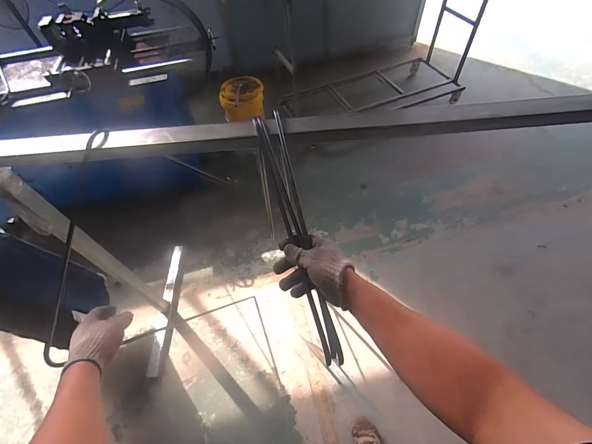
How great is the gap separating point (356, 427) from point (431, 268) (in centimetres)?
90.4

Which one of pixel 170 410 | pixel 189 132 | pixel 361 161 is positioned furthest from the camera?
pixel 361 161

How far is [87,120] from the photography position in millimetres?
1436

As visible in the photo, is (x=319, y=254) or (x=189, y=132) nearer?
(x=319, y=254)

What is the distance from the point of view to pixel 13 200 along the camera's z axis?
77.9 centimetres

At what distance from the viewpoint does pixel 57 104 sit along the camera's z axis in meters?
1.380

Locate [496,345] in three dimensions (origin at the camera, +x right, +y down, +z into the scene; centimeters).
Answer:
(98.5, 60.7, 145.6)

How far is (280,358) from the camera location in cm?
144.3

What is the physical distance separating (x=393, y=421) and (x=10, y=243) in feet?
5.322

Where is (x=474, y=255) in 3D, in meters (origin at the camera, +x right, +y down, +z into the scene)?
(1.033, 0.191, 1.712)

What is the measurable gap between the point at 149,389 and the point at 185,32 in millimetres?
1908

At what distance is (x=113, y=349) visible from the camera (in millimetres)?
522

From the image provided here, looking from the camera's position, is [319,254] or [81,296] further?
[81,296]

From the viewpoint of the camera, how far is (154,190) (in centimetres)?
187.8

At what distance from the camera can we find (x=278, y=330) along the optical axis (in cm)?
151.5

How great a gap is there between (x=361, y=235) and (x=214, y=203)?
980 millimetres

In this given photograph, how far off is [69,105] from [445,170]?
2225 mm

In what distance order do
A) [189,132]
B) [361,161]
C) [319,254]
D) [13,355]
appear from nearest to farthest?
[319,254] → [189,132] → [13,355] → [361,161]

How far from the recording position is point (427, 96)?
252.5cm

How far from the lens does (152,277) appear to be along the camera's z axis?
5.723 feet

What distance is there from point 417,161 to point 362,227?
69.8 centimetres

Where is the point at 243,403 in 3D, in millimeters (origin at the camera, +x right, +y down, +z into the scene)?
(-241, 832, 1361)

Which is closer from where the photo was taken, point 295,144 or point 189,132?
point 189,132
